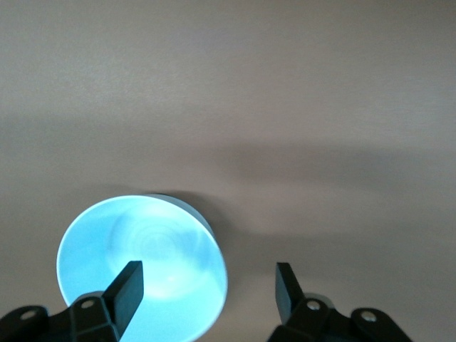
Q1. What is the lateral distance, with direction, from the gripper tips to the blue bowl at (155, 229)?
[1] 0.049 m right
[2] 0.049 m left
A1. [2]

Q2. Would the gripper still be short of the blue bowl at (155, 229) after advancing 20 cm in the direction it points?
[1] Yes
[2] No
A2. [2]

